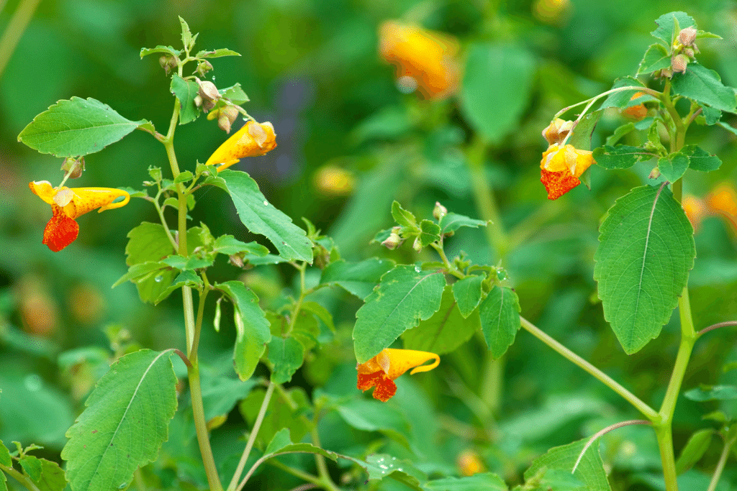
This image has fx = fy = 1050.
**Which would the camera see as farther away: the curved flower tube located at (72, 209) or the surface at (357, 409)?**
The surface at (357, 409).

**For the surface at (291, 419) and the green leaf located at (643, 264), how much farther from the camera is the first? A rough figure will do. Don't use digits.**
Two inches.

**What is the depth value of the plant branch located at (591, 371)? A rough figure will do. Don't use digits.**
Twelve inches.

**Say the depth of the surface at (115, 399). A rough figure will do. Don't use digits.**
Eleven inches.

